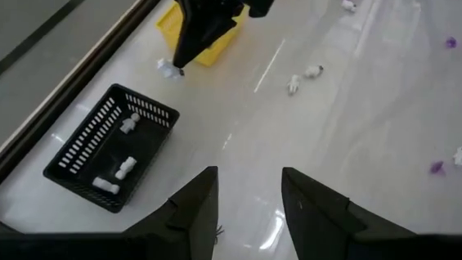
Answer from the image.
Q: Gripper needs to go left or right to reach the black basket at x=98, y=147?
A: left
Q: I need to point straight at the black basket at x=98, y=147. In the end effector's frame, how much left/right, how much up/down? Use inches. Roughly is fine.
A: 8 inches left / 4 inches down
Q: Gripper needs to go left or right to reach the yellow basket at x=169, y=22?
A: left
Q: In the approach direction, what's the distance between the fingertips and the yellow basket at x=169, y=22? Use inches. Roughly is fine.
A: 16 inches
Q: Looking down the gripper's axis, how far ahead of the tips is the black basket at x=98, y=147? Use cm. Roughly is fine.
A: 26 centimetres
